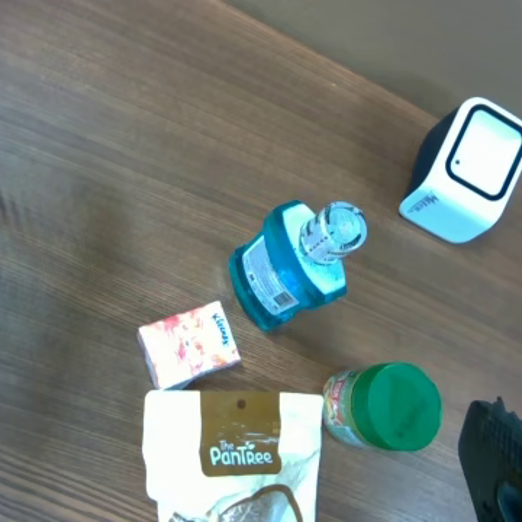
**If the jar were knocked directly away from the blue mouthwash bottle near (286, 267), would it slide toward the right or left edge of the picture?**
right

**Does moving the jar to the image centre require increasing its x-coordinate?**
no

